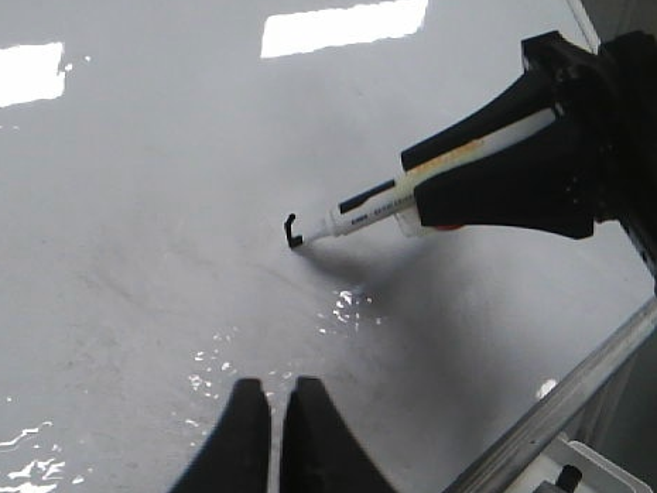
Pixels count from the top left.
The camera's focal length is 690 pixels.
depth order the spot at pixel [579, 389] vs the spot at pixel [52, 232] - farther = The spot at pixel [579, 389].
camera range to the spot at pixel [277, 247] = 35.4 centimeters.
more remote of the spot at pixel [36, 303] and the spot at pixel [409, 447] = The spot at pixel [409, 447].
